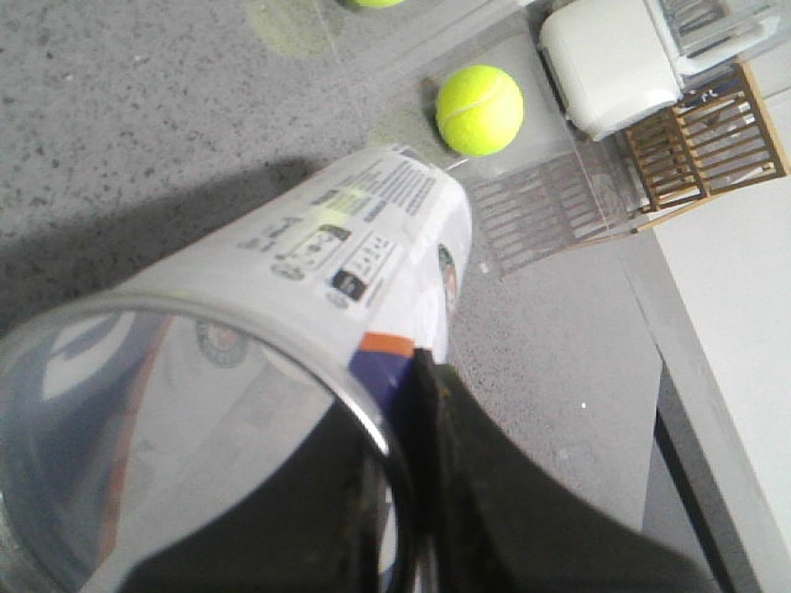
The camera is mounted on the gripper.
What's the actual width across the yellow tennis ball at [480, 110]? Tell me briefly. The width across the yellow tennis ball at [480, 110] works out to 6.3 centimeters.
